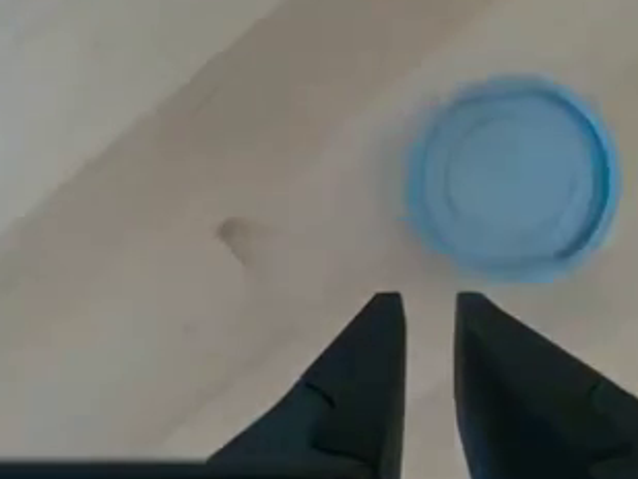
1. what is distance of the point @ 508,180 to the camera
No need to be exact. Tell me briefly.
Its depth is about 22 centimetres.
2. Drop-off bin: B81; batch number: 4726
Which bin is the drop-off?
The drop-off bin is B81.
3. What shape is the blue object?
It is round.
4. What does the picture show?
A blurry view of a round blue object on a pale surface, with two dark gripper fingers at the bottom edge.
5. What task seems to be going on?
The gripper seems to be approaching an object on the surface, perhaps to pick it up.
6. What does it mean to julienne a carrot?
Cut it into thin matchstick strips.
7. Could you estimate how far pixel 168,263 is from the camera? No need to be exact. Tell me briefly.
About 24 centimetres from the camera.
